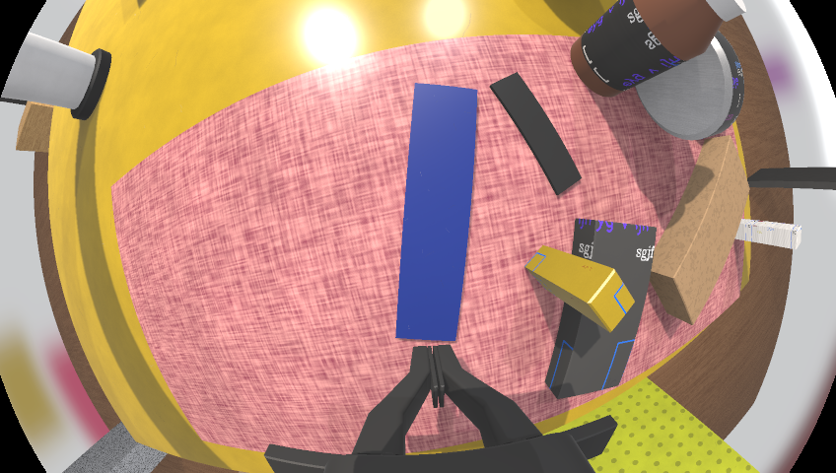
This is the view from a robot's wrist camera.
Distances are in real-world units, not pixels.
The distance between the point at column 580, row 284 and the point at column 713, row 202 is 15.5 centimetres.
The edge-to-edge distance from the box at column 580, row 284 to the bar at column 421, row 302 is 3.6 centimetres.
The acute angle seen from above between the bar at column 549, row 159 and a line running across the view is 57 degrees.
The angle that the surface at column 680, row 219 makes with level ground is 90 degrees.
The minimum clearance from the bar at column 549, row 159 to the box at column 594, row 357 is 1.8 centimetres.
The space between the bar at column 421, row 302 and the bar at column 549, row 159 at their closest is 0.9 centimetres.
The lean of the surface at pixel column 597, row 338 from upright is 90 degrees.
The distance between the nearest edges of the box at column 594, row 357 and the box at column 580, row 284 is 0.5 centimetres.
